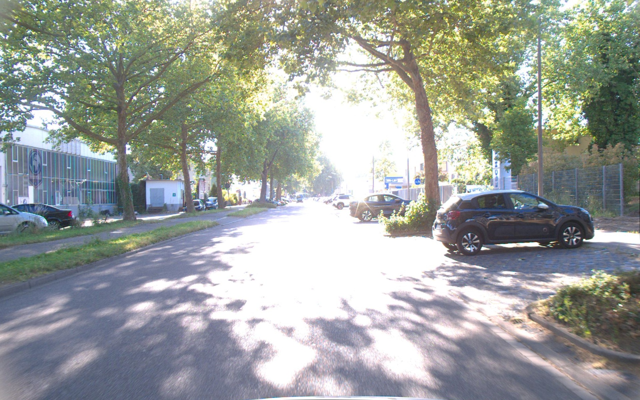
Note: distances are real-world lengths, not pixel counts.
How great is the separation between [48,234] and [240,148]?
3481 cm

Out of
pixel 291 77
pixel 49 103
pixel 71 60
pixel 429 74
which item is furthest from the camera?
pixel 49 103

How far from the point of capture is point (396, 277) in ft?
32.5

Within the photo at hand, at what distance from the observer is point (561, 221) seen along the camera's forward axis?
13.2 meters

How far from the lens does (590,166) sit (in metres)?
25.4

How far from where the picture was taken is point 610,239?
1393 centimetres

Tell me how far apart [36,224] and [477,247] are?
1660cm

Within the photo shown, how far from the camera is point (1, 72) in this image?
2586 centimetres

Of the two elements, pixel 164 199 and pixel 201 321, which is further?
pixel 164 199

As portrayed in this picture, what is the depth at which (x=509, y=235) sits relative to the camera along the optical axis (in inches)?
517

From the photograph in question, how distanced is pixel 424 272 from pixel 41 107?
23.8m

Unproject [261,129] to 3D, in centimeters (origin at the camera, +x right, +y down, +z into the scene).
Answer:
(-683, -682, 5764)

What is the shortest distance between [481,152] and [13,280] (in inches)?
1725

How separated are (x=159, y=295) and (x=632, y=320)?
6295 millimetres

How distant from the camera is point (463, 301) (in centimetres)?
782

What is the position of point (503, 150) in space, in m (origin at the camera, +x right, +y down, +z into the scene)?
(11.83, -2.92, 35.66)

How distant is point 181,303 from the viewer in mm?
7431

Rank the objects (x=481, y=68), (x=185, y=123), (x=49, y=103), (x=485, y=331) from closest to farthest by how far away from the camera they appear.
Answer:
(x=485, y=331) → (x=481, y=68) → (x=49, y=103) → (x=185, y=123)

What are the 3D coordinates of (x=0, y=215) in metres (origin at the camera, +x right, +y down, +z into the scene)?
(-12.75, 0.72, 21.15)

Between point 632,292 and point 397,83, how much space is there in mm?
19943

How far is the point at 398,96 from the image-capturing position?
24332 millimetres

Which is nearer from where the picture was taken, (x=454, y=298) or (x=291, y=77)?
(x=454, y=298)

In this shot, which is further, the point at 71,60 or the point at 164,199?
the point at 164,199
